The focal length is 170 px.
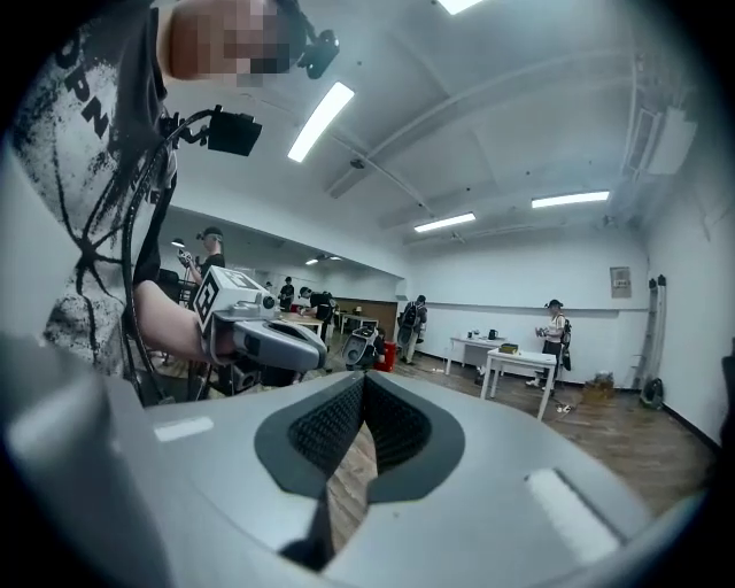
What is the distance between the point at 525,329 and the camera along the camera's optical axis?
276.5 cm

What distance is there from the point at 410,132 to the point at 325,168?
1638mm

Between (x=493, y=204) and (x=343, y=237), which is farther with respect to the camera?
(x=343, y=237)

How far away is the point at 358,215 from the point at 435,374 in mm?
3797

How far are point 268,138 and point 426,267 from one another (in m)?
4.523

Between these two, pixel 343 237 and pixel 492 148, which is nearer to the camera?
pixel 492 148

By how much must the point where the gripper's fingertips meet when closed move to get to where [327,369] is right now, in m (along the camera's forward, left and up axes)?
(2.495, 0.648, -1.298)

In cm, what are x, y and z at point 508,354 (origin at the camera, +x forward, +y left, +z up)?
(164.4, -164.0, -81.2)

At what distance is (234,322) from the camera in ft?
0.515

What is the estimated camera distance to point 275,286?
15.971 ft

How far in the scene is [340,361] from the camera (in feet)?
10.090

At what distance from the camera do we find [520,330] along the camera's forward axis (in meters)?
2.826

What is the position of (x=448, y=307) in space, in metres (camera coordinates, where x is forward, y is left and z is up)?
(4.059, -1.972, -0.541)

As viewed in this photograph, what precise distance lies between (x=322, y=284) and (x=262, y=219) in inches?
118.09

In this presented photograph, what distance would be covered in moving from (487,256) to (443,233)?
45.67 inches

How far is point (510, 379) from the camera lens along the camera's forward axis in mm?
2610

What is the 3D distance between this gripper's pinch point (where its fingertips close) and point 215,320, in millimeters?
156

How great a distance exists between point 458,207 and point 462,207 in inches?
2.67

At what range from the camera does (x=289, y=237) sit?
309.4 centimetres

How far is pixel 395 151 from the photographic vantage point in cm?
213.6

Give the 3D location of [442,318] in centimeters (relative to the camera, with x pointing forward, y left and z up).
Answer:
(413.6, -186.1, -83.9)

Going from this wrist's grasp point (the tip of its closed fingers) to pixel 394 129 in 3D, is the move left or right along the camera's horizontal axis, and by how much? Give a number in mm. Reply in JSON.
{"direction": "right", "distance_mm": 345}

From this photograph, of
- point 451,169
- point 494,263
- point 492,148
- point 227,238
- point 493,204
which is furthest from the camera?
point 227,238

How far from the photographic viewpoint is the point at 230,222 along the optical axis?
7.957 ft

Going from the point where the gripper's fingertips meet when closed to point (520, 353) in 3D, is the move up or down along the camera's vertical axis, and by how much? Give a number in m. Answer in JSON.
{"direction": "down", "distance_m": 0.793}

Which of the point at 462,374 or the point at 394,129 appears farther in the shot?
the point at 462,374

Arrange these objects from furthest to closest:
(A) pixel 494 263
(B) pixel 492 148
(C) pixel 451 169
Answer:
1. (A) pixel 494 263
2. (C) pixel 451 169
3. (B) pixel 492 148
